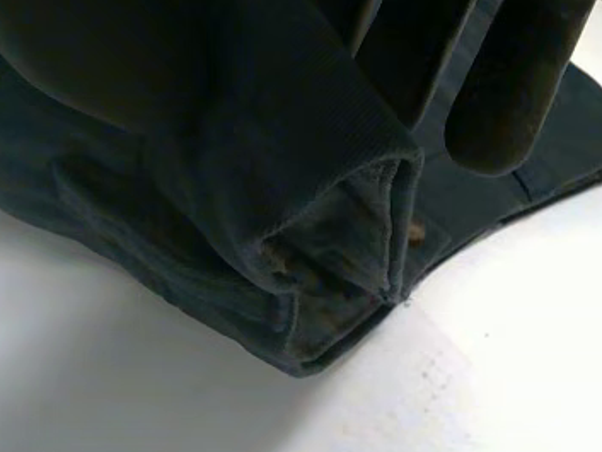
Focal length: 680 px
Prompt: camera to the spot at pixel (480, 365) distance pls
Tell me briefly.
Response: Somewhere near 235 mm.

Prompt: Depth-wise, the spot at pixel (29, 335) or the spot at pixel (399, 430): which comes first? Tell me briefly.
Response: Closer: the spot at pixel (29, 335)

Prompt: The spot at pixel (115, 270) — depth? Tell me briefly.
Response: Approximately 189 mm.

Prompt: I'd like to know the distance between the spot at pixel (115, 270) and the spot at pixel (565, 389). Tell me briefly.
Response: Roughly 164 mm.

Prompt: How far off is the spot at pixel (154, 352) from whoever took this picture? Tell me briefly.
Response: Maybe 181 mm.

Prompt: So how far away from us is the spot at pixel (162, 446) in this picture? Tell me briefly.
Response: Close to 170 mm.

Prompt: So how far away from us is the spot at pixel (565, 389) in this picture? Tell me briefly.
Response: Roughly 249 mm.

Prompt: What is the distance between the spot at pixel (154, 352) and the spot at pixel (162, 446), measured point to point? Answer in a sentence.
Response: I get 24 mm.

